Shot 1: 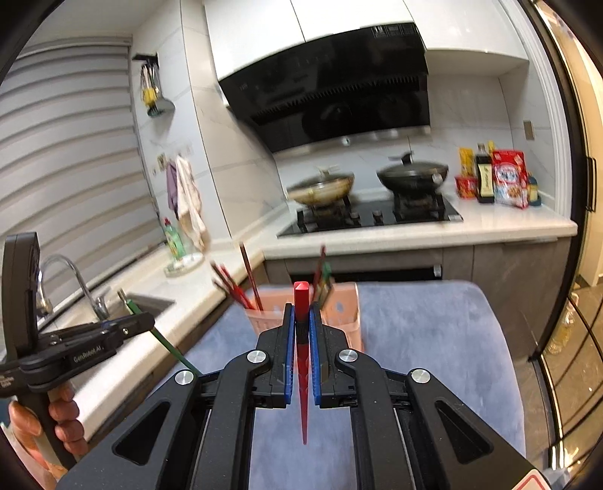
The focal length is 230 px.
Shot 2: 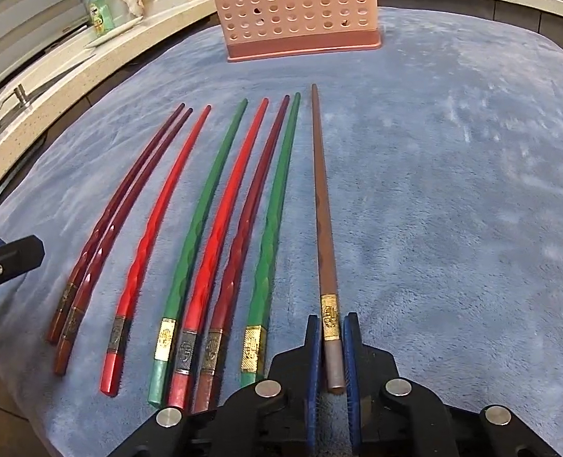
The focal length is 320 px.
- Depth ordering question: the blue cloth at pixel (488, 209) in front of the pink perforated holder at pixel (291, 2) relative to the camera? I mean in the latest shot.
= Yes
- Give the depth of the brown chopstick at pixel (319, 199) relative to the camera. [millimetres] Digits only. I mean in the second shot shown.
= 169
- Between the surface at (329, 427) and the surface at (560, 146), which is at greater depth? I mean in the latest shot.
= surface at (560, 146)
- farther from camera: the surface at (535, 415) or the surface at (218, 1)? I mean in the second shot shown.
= surface at (218, 1)
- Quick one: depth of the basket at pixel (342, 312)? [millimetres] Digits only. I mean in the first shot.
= 395
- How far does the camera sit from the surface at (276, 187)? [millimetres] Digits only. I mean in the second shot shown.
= 180
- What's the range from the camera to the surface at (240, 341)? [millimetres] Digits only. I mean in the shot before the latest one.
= 519
